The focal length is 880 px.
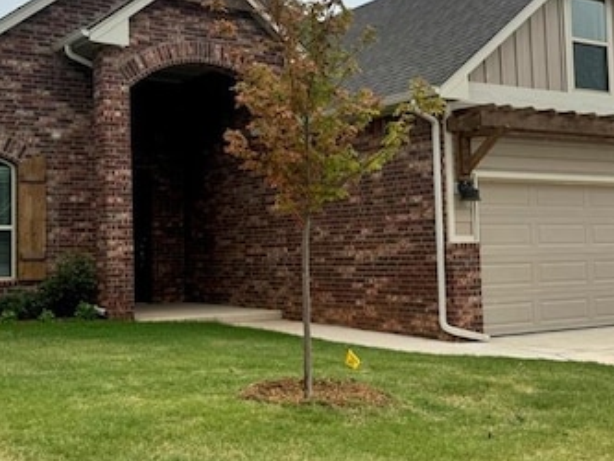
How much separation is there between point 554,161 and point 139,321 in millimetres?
6597

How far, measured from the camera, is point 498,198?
1248 centimetres

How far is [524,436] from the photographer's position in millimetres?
5867

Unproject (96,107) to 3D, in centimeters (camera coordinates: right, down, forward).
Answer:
(-319, -187, 1330)

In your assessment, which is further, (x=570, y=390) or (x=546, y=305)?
(x=546, y=305)

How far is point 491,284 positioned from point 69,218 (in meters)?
6.60

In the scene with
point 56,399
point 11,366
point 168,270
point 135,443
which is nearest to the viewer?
point 135,443

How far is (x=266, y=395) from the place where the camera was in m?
6.83

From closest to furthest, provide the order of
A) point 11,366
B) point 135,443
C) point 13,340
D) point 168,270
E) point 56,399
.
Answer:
point 135,443
point 56,399
point 11,366
point 13,340
point 168,270

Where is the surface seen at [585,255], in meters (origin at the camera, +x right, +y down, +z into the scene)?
(4.26, 0.38, 13.38)

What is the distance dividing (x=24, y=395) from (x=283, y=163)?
106 inches

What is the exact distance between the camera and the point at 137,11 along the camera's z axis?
1324 cm

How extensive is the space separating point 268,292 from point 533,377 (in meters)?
7.46

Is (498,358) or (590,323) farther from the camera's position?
(590,323)

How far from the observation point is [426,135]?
470 inches

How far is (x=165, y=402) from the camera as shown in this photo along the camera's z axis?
655cm

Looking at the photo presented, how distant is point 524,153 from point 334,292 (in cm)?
355

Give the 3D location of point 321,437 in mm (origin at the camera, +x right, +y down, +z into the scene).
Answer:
(95, 1320, 5639)

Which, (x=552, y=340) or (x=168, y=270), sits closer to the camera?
(x=552, y=340)

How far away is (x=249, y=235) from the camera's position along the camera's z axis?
1557 cm

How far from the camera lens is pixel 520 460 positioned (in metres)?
5.24

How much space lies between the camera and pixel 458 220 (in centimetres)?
1178

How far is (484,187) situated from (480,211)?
1.20 feet
